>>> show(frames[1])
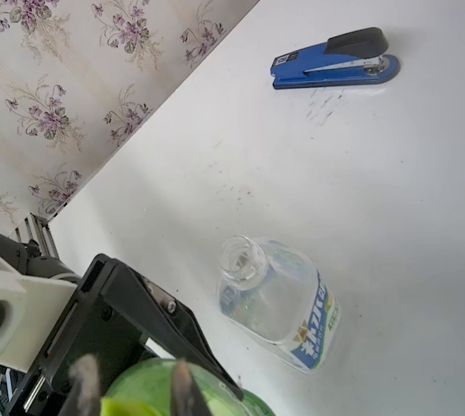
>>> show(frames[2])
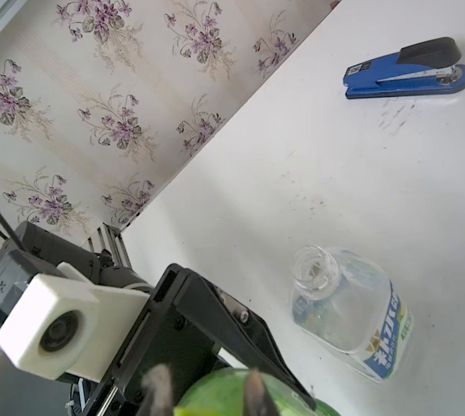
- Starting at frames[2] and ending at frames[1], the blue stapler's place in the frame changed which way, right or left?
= left
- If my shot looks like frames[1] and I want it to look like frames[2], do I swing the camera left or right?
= left
